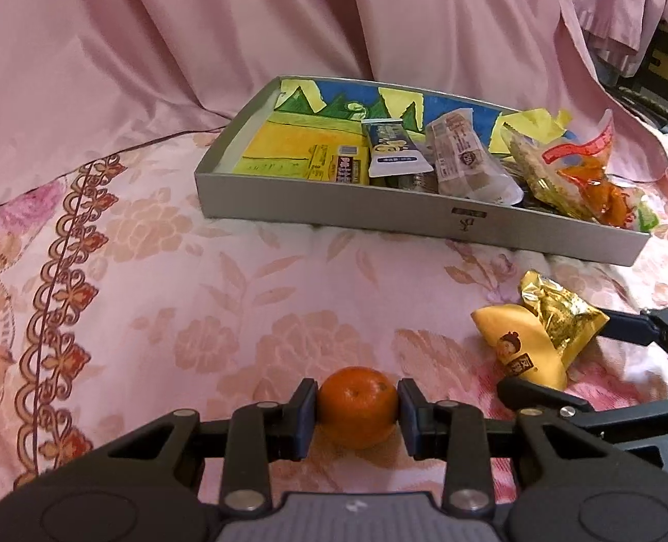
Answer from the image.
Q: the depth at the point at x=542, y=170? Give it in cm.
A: ~26.6 cm
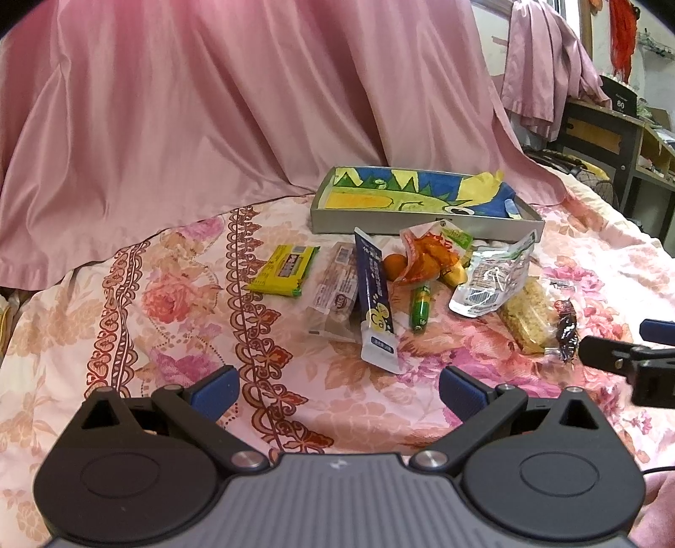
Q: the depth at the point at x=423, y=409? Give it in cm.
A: ~22.1 cm
